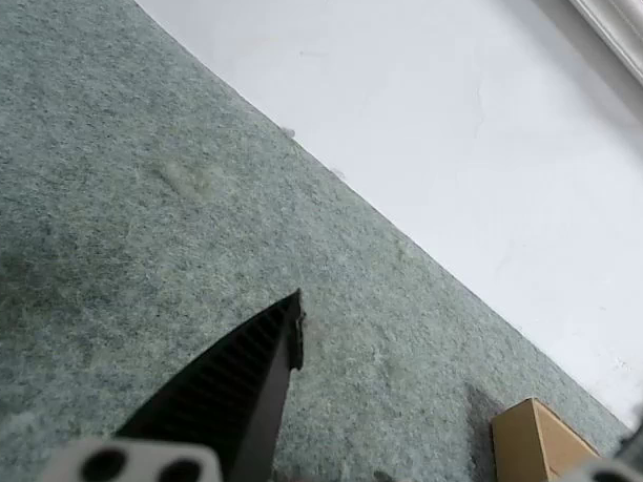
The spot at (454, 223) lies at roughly 48.1 cm from the camera.
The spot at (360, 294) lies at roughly 35.6 cm from the camera.
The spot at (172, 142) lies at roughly 31.8 cm from the camera.
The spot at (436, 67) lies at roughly 40.5 cm from the camera.
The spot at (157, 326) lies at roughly 22.5 cm from the camera.
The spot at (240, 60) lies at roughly 42.6 cm from the camera.
